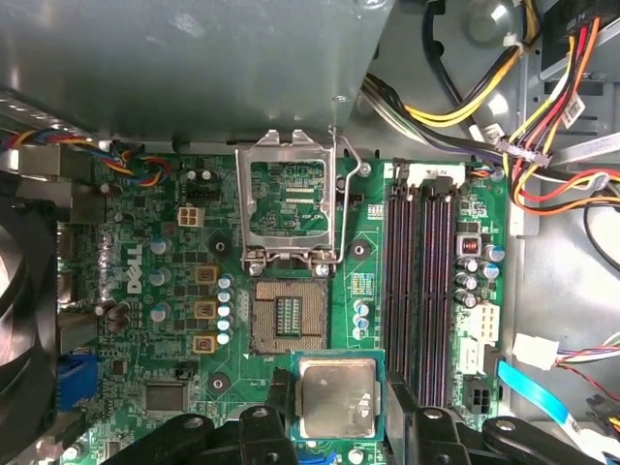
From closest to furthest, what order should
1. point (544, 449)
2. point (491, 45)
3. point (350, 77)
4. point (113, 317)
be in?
point (544, 449) → point (350, 77) → point (113, 317) → point (491, 45)

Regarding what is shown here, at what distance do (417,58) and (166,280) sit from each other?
0.608 ft

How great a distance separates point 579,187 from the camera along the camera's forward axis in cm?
18.4

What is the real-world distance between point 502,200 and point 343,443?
0.16m

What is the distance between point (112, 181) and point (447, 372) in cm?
20.5

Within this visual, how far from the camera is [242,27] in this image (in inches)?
3.53

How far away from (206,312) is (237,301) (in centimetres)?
1.7

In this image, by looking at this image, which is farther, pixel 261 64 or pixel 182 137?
pixel 182 137

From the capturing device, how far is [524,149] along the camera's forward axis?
6.67 inches

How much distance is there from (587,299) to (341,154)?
170mm

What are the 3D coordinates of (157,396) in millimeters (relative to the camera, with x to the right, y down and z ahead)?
(-83, 86, 206)

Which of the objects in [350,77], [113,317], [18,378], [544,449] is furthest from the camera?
[113,317]

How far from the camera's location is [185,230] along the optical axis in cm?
20.4

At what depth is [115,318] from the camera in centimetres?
19.4

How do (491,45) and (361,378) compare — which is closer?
(361,378)

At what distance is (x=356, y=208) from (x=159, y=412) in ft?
0.50

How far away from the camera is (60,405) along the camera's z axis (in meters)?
0.18

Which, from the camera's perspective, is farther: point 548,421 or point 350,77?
point 548,421

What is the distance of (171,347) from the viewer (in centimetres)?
20.6

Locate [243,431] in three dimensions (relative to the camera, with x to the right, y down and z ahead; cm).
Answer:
(-1.7, 5.0, 9.8)

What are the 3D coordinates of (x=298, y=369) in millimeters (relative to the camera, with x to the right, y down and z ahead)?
(-5, 53, 154)

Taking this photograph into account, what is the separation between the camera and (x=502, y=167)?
20.5 centimetres

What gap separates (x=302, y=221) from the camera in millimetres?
206
